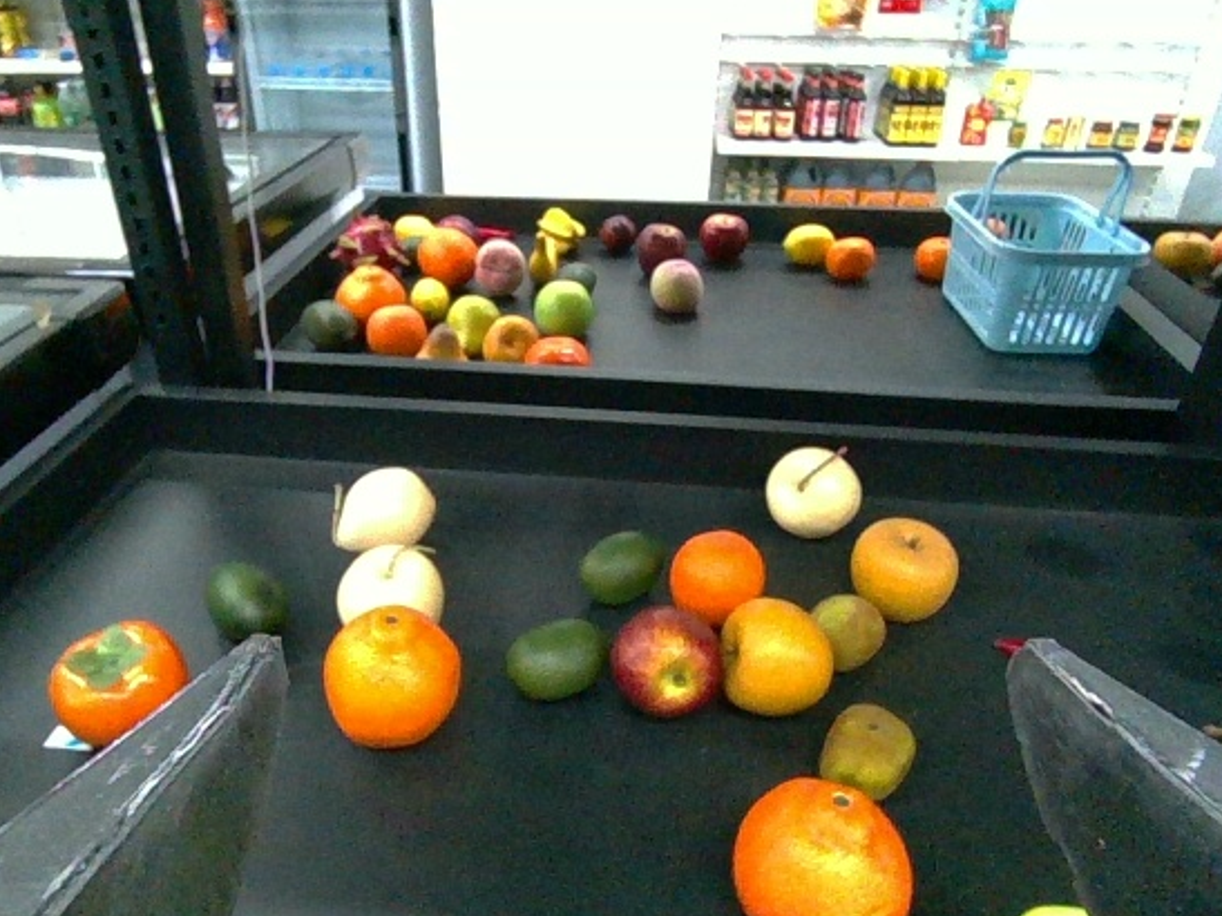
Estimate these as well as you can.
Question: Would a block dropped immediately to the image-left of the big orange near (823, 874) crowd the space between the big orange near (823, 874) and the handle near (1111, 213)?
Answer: No

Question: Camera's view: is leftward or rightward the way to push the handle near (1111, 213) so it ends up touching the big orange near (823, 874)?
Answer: Leftward

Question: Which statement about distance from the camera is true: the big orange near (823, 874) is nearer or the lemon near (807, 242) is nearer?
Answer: The big orange is nearer

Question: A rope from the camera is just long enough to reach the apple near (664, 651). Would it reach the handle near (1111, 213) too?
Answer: No

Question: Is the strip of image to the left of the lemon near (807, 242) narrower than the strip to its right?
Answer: No

